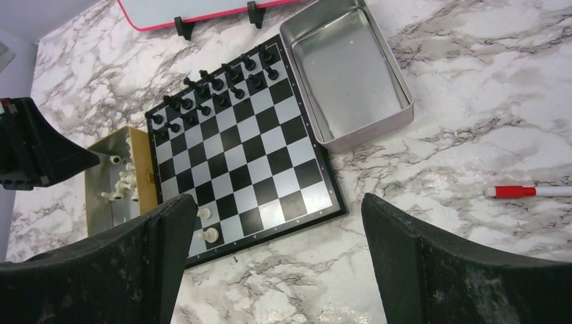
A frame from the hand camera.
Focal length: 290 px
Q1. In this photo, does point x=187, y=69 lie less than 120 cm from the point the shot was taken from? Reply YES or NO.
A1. YES

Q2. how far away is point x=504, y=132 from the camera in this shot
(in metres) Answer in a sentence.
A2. Point x=504, y=132 is at a depth of 0.309 m.

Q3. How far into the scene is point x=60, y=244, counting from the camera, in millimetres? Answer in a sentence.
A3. In camera coordinates, point x=60, y=244 has a depth of 562 mm.

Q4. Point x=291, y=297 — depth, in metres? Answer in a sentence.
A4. In camera coordinates, point x=291, y=297 has a depth of 0.363 m.

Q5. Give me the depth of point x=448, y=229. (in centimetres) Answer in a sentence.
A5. The range from the camera to point x=448, y=229 is 31.1 cm.

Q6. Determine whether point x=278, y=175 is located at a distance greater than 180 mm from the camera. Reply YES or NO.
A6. YES

